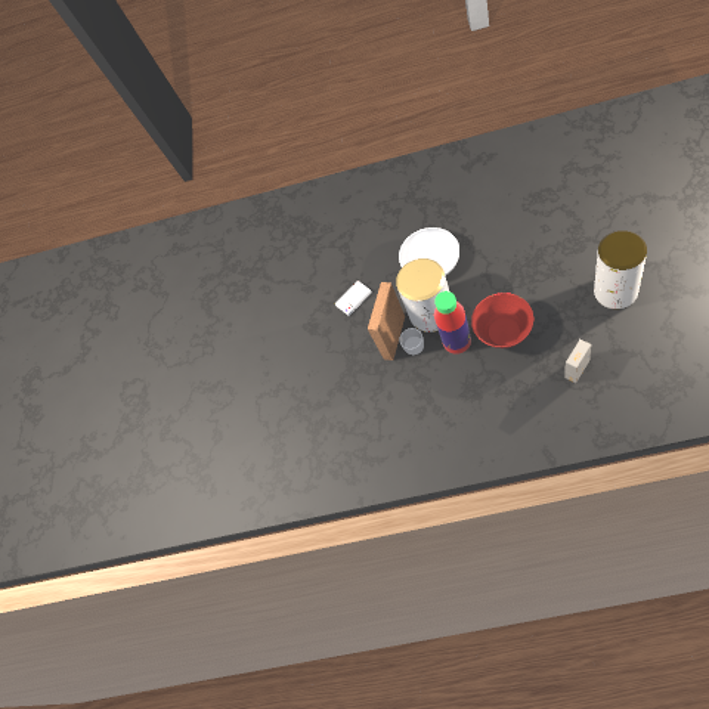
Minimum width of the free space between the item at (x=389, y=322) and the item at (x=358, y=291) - 6 centimeters
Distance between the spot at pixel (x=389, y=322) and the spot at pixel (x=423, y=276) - 9 centimeters
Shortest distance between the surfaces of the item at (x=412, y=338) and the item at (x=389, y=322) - 1 centimeter
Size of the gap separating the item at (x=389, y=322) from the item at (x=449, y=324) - 7 centimeters
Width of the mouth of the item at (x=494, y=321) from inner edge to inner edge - 9 centimeters
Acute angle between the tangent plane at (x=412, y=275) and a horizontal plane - 0 deg
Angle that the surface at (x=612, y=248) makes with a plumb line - 90 deg
